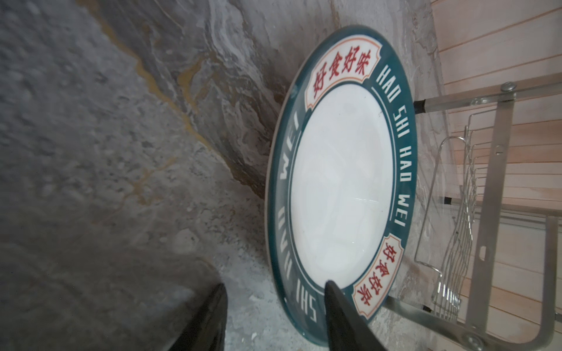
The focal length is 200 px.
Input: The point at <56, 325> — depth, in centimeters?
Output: The camera is 6.1 cm from the point at <56, 325>.
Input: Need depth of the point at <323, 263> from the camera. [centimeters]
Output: It's roughly 13.9 cm from the lens.
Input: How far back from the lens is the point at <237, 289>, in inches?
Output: 4.0 in, roughly.
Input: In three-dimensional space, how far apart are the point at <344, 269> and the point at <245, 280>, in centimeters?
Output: Roughly 9.1 cm.
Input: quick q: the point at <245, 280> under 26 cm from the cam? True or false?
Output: true
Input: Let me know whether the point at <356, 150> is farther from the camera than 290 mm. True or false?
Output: false
